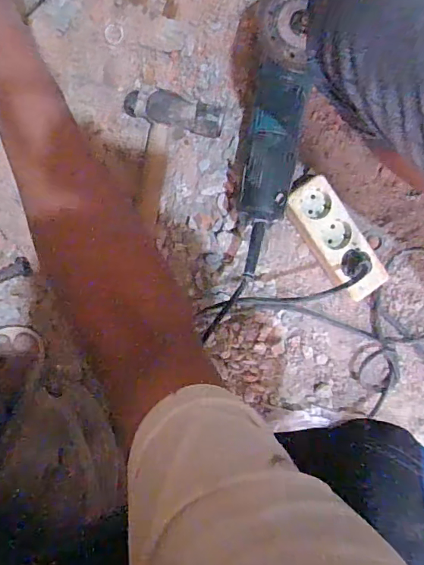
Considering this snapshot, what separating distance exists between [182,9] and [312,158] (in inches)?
9.74

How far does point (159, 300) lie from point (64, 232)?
0.494ft

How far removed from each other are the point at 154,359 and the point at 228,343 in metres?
0.100

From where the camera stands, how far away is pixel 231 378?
63.9 centimetres

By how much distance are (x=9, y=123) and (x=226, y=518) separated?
10.86 inches

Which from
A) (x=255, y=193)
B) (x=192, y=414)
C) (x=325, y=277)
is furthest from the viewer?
(x=325, y=277)

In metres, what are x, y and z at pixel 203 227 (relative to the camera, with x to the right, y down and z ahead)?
(-0.011, -0.073, 0.613)

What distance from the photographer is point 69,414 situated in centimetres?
60.7

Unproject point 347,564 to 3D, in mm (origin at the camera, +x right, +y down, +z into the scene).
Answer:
(61, 126, 216)

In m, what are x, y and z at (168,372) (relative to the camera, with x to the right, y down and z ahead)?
(-0.057, 0.117, 0.623)

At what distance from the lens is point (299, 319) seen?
0.622m

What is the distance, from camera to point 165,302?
0.626 metres

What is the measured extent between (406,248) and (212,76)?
1.093 ft

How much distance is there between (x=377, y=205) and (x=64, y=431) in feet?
1.615

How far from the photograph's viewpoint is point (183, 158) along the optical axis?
1.936 feet

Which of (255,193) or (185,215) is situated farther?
(185,215)

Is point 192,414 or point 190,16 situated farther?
point 190,16

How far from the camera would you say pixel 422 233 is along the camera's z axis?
1.975 ft

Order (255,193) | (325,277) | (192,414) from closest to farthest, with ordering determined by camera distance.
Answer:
(192,414)
(255,193)
(325,277)

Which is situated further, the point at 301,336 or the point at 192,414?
the point at 301,336

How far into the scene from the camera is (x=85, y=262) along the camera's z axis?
0.616m

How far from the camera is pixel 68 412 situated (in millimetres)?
607

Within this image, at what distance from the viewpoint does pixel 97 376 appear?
2.034 feet
